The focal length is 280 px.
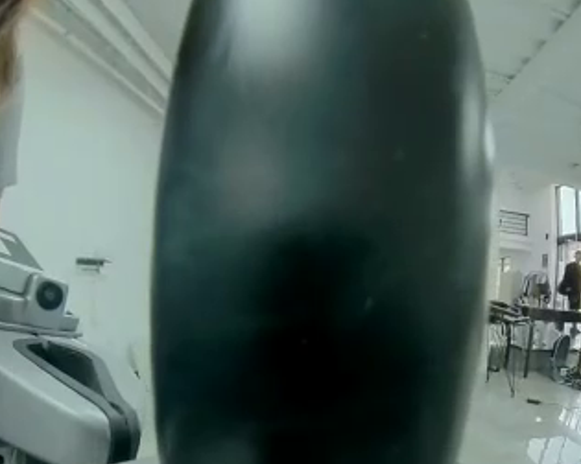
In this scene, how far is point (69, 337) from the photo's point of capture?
0.475 ft

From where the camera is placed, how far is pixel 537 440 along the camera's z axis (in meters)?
1.074

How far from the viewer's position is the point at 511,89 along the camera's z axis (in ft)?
6.688

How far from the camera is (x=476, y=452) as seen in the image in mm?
1087
